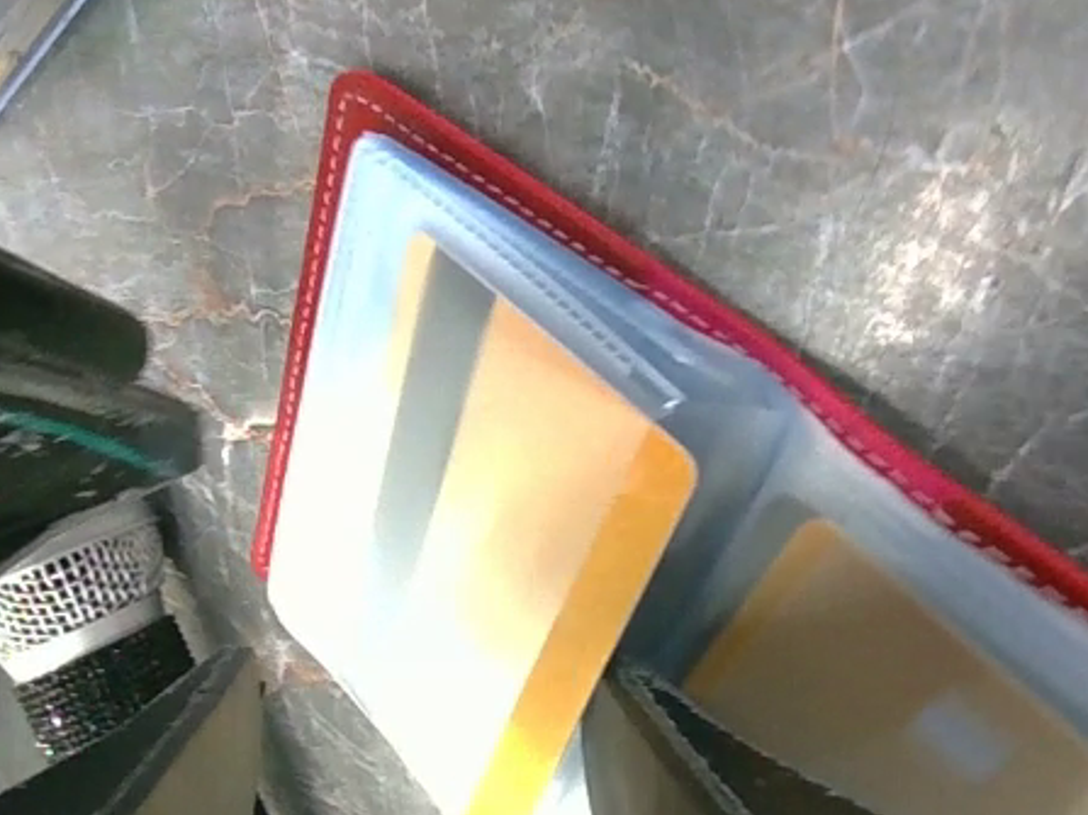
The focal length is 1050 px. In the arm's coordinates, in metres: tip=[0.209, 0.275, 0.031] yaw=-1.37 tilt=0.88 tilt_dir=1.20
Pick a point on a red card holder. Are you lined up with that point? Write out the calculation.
Red card holder: pixel (373, 105)
Spot straight below the gripper: (465, 644)
Gap right in the picture ≈ -0.032 m
Gap up in the picture ≈ 0.072 m
Picture right, in the arm's axes = (cos(yaw), sin(yaw)) = (cos(-1.37), sin(-1.37)) = (0.199, -0.980)
Picture up, in the arm's axes = (-sin(yaw), cos(yaw)) = (0.980, 0.199)
Move = gap right · picture right + gap up · picture up = -0.032 · (0.199, -0.980) + 0.072 · (0.980, 0.199) = (0.064, 0.046) m
Target = tip + move = (0.209, 0.275) + (0.064, 0.046) = (0.273, 0.321) m
Length of the move = √(0.064² + 0.046²) = 0.079 m
Lined up (within 0.02 m)? 0.079 ≥ 0.02, so no
